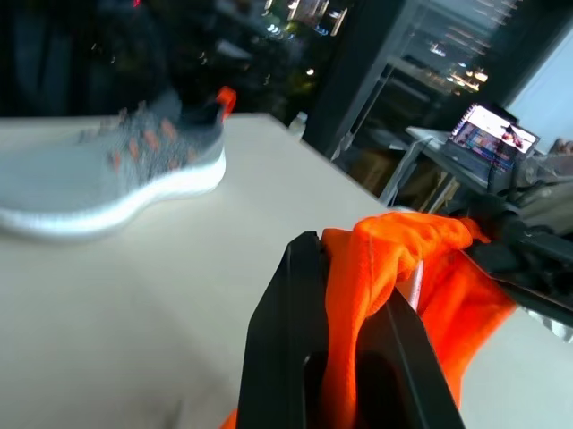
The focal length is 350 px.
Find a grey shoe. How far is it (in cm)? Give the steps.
Position in the image: (124, 160)
Edge pixels: (100, 131), (129, 219)
Size in the image = √((129 − 100)² + (219 − 131)²) = 93 px
Actual size ≈ 9.1 cm
Distance = focal length × actual size ÷ size in the image = 350 × 9.1 ÷ 93 = 34.2 cm
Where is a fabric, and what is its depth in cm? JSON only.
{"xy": [462, 307], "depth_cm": 11.7}
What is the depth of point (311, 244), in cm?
8.5
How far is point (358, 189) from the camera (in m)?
0.688
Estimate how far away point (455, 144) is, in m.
1.387
